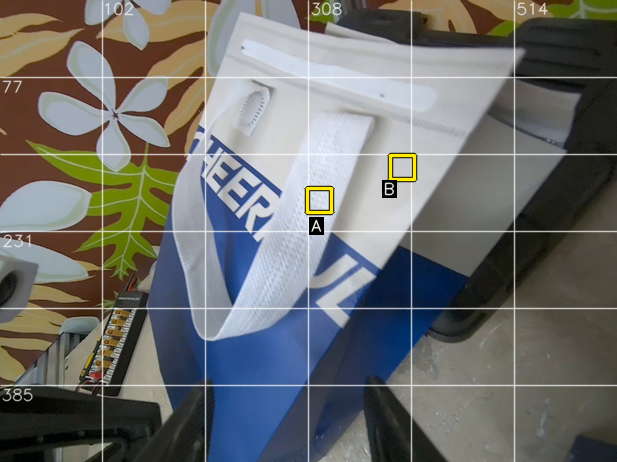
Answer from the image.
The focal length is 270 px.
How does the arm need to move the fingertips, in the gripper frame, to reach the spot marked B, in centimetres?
4.4 to the right, then 6.5 up, then 4.3 forward
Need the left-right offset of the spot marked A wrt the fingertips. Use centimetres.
1.3 to the right
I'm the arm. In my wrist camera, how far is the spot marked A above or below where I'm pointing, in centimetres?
5.2 up
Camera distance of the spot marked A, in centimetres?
11.1
